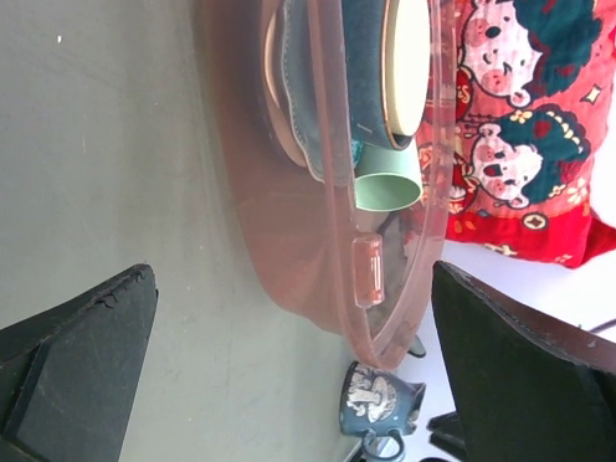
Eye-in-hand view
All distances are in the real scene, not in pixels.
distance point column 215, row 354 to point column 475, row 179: 49.1 centimeters
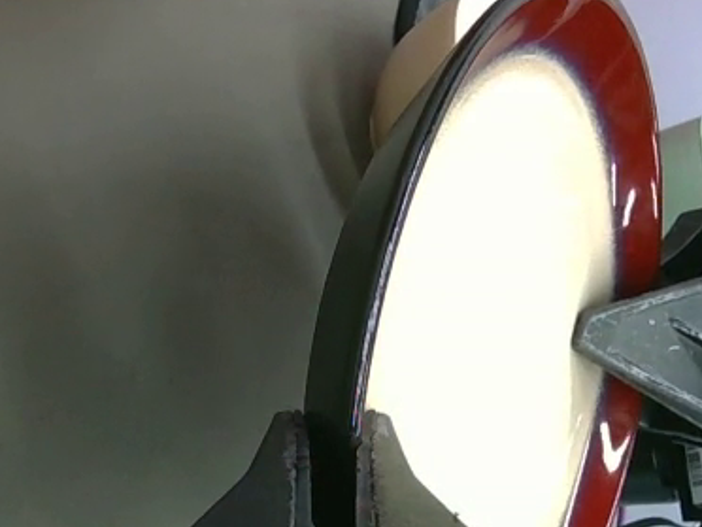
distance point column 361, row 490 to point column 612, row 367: 16.7 centimeters
